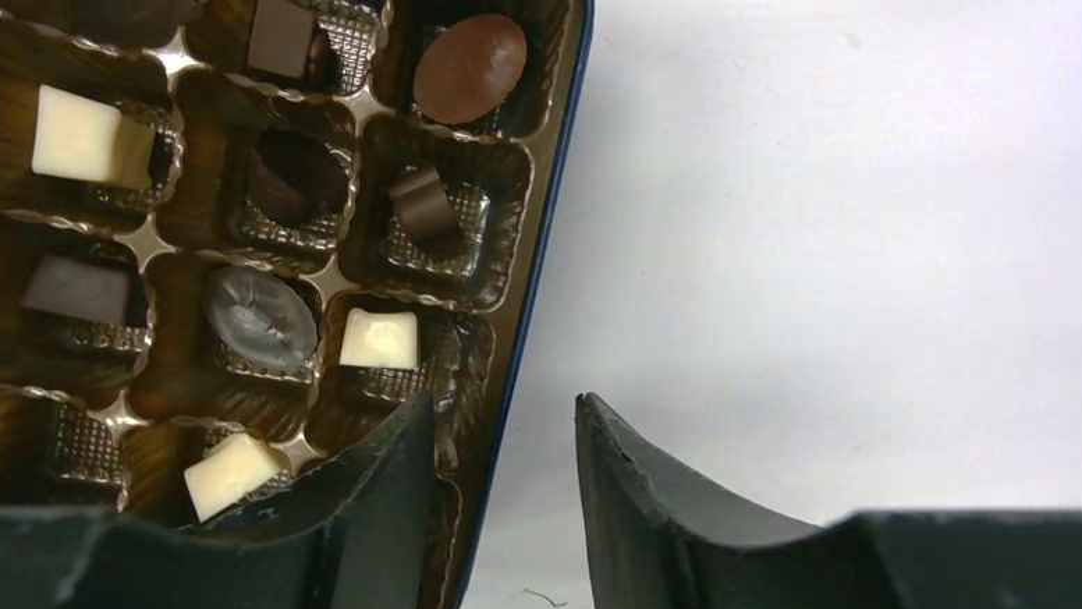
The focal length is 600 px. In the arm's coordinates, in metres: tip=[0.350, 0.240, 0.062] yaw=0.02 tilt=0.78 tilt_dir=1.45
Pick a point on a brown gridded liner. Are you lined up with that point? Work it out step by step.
Brown gridded liner: pixel (96, 410)
Going straight down, the gripper lands at: (502, 403)
Offset right in the image: about -0.097 m
Offset up in the image: about -0.001 m
Image right, in the arm's axes = (cos(yaw), sin(yaw)) = (cos(0.02), sin(0.02)) = (1.000, 0.020)
Image up, in the arm's axes = (-sin(yaw), cos(yaw)) = (-0.020, 1.000)
Move = offset right * image right + offset up * image up = -0.097 * (1.000, 0.020) + (-0.001) * (-0.020, 1.000) = (-0.097, -0.003) m
Target = tip + move = (0.350, 0.240) + (-0.097, -0.003) = (0.253, 0.237) m
Distance to move = sqrt((-0.097)^2 + (-0.003)^2) = 0.097 m
Lined up (within 0.02 m)? 0.097 >= 0.02, so no
